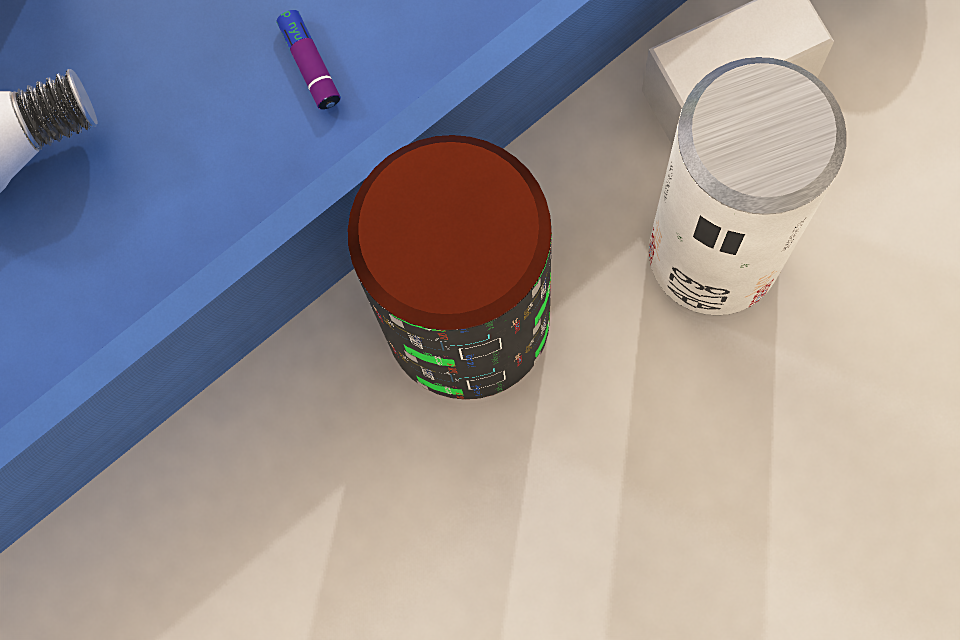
Is the distance from the camera to the can seen at 743,182 greater than the distance to the battery seen at 308,59?
no
At what distance from the camera does point 162,94 appear (centimeters)? Leave out the unit.
59.5
distance from camera to point 148,294 (centimeters)? Leave out the unit.
57.3
Say the depth of point 367,316. Measure in centimeters. Leave out the unit.
57.0
